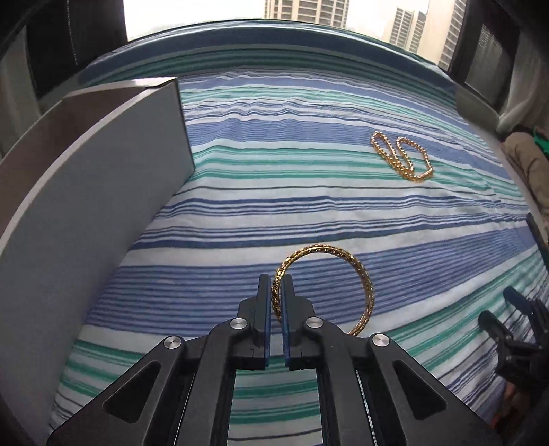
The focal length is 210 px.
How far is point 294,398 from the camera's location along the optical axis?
102 mm

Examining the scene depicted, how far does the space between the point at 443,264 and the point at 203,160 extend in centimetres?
27.1

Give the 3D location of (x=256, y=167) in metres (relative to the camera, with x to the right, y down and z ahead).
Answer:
(-0.018, -0.057, 0.213)

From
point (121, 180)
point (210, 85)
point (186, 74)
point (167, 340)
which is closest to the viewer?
point (167, 340)

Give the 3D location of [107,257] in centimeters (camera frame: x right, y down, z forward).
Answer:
(-12.9, 2.6, 12.6)

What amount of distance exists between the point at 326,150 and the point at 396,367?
0.234m

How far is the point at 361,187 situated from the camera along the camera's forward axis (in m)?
0.209

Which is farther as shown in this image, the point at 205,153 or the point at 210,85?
the point at 210,85

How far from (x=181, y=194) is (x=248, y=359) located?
0.164 metres

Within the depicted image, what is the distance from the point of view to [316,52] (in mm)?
411

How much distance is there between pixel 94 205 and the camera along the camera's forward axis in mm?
103

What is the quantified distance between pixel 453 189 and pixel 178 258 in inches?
13.98

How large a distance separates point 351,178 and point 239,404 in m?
0.225

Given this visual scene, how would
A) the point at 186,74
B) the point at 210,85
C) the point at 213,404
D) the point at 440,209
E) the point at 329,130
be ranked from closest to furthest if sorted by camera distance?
1. the point at 213,404
2. the point at 440,209
3. the point at 329,130
4. the point at 210,85
5. the point at 186,74

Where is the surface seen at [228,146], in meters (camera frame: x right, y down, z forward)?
(-0.052, -0.086, 0.227)

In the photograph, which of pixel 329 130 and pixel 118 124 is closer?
pixel 118 124

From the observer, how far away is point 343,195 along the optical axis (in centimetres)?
20.0

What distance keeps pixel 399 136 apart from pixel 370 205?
0.189 meters

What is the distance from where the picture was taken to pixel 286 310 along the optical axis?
86mm

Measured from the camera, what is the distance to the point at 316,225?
178mm

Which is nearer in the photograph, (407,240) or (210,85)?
(407,240)

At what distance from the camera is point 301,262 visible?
158 mm

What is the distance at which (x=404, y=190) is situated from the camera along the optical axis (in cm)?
21.2
